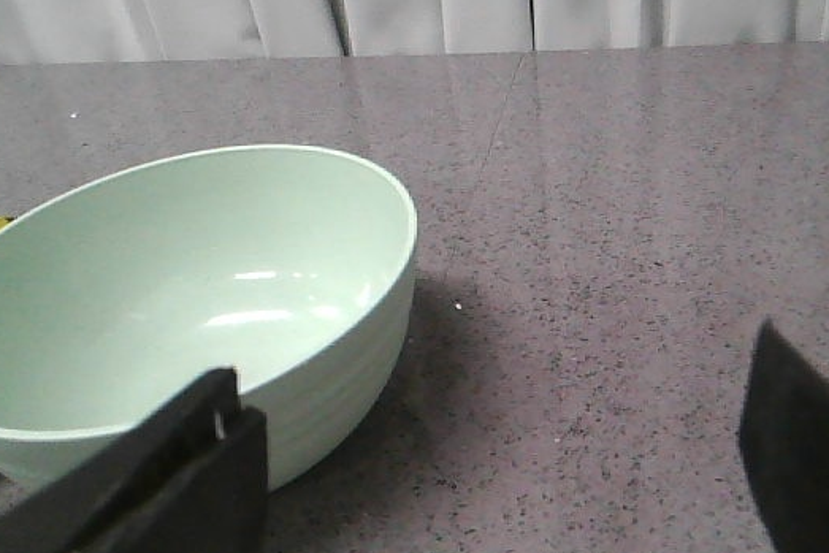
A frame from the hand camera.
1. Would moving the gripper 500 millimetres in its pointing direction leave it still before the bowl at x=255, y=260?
no
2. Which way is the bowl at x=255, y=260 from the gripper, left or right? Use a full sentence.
Relative to the end effector, the bowl at x=255, y=260 falls on the left.
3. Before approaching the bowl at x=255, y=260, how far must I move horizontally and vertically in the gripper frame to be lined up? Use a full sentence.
In the gripper frame, pointing the fingers straight at the bowl at x=255, y=260 calls for a shift of 126 millimetres left and 105 millimetres down.
